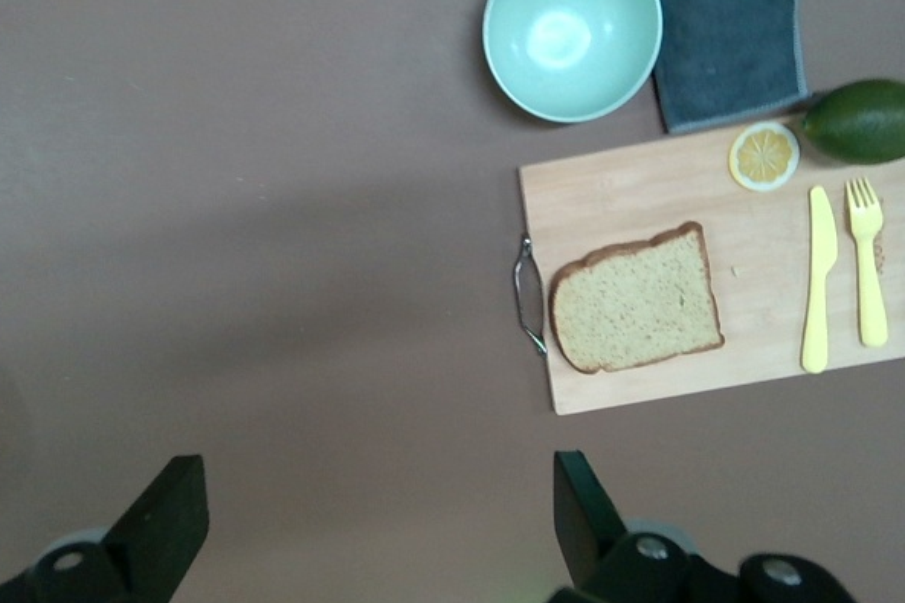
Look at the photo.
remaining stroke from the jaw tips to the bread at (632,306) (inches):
14.0
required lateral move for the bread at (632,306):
right
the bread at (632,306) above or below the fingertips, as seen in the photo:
above
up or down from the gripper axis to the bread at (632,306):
down
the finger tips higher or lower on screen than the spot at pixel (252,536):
higher
